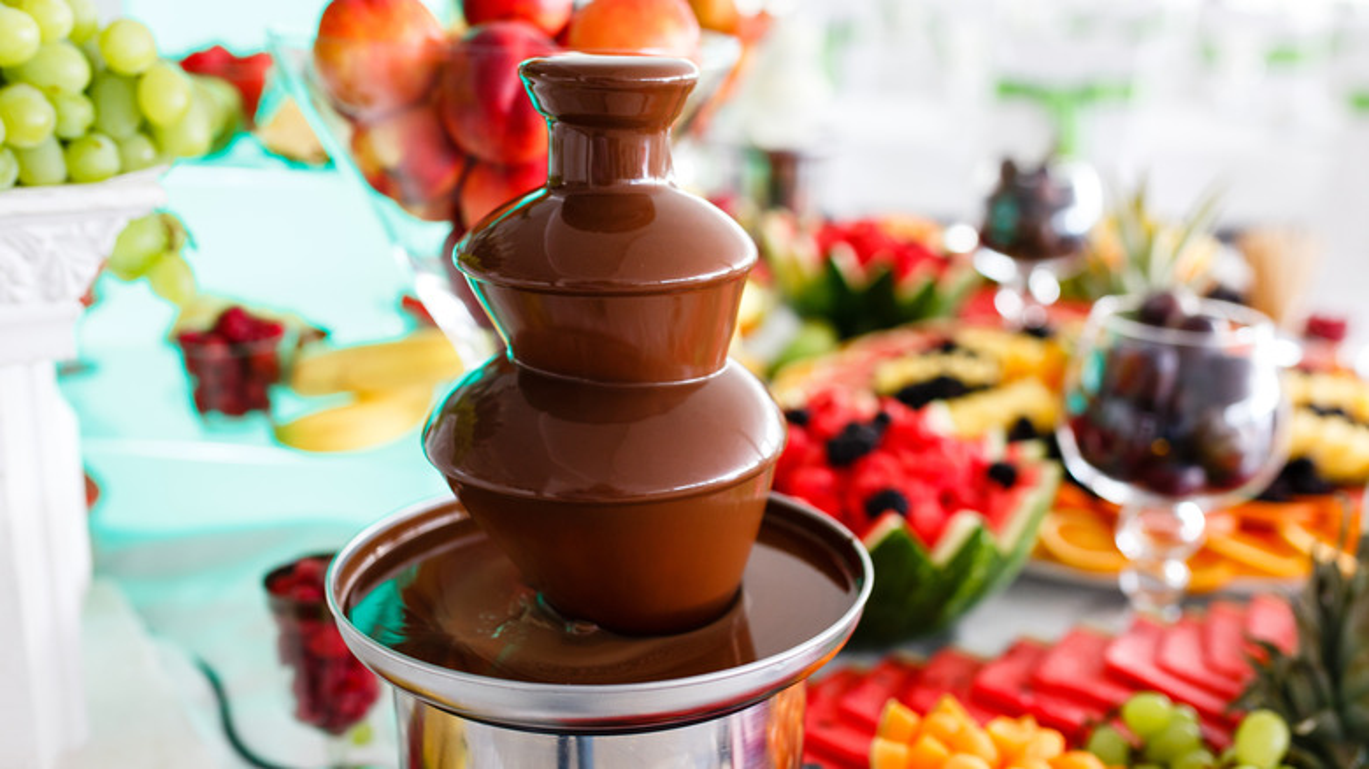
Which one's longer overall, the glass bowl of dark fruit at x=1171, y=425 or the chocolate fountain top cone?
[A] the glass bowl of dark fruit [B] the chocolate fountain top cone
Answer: B
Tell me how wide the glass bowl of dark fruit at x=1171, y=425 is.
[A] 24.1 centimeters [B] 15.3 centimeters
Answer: B
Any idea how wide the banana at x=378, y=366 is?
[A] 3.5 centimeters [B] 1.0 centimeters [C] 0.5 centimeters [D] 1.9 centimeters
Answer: A
